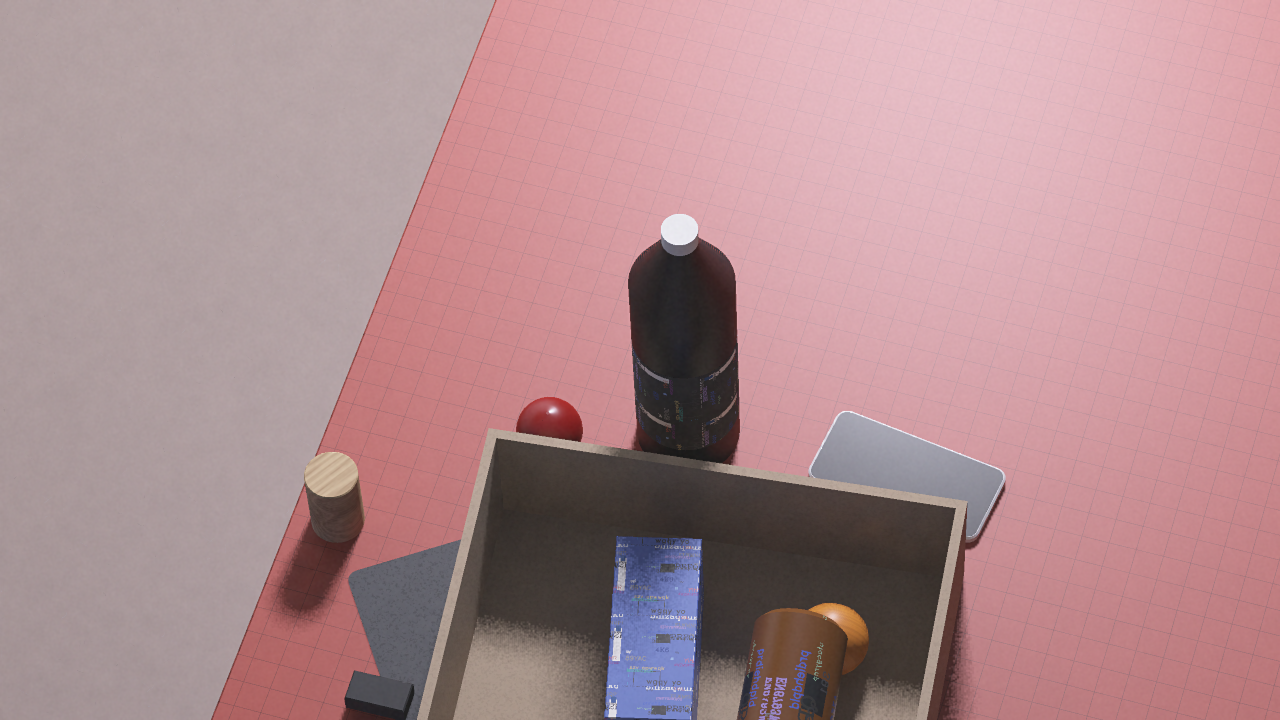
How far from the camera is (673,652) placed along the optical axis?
4.104 m

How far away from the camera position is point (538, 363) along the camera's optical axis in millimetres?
4369

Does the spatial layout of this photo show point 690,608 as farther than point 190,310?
No

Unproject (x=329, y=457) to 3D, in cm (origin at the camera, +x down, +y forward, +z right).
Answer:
(8.1, 423.8, -25.9)

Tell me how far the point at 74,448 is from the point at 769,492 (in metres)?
1.424

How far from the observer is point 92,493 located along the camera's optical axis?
211.95 inches

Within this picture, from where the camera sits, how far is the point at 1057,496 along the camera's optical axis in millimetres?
4283

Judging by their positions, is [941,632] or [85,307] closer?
[941,632]

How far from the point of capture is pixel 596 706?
4.188 meters

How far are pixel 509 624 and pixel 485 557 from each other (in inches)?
2.34

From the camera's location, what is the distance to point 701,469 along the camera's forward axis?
4.169 metres

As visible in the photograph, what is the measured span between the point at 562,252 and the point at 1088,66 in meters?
0.503

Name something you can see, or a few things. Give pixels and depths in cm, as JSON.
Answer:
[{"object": "bottle", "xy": [685, 346], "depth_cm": 413.2}, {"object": "cylinder", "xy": [334, 497], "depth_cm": 421.7}]

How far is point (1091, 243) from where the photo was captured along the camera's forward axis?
173.86 inches

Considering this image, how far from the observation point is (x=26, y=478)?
212.44 inches

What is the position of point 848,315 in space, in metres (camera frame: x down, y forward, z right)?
(-0.038, 4.385, 0.180)

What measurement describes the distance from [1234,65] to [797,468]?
0.568 m
